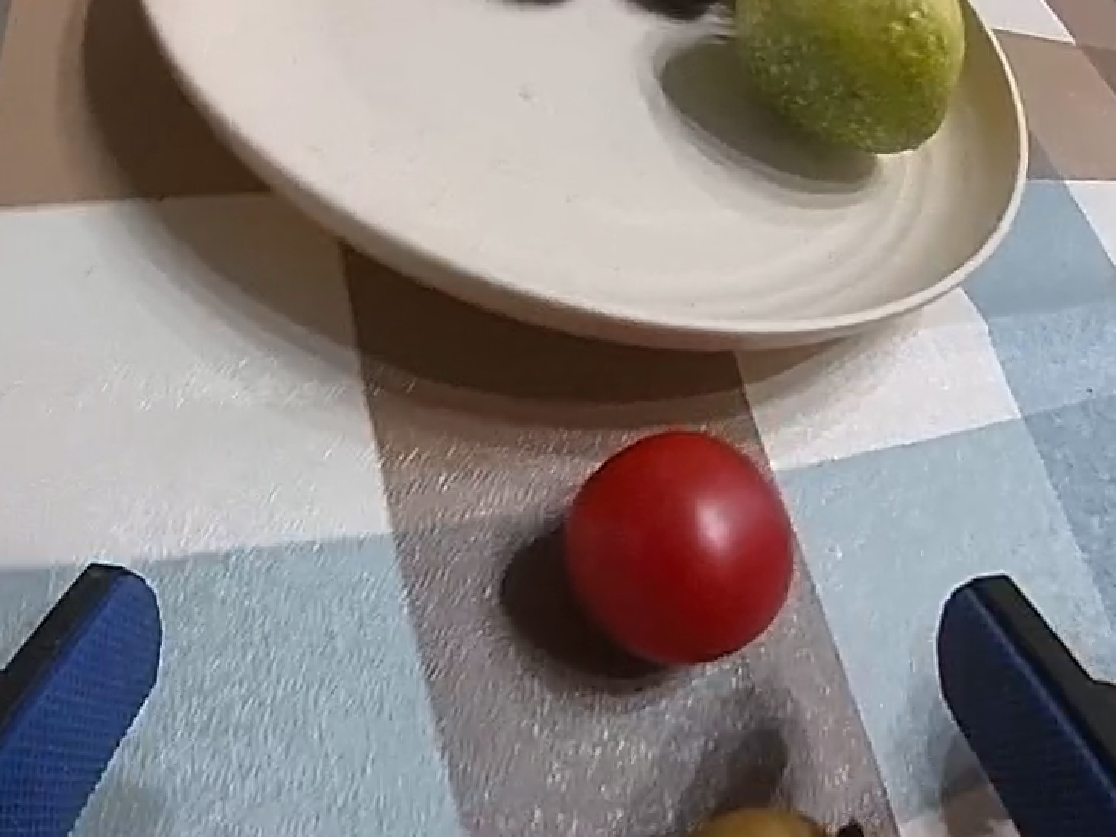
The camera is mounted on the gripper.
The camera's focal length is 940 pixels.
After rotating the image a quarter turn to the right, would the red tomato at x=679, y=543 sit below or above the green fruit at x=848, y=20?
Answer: above
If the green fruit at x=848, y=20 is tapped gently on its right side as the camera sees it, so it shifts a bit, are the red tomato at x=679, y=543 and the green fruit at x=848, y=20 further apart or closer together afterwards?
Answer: closer together
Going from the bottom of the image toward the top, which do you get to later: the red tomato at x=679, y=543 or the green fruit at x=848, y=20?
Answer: the green fruit
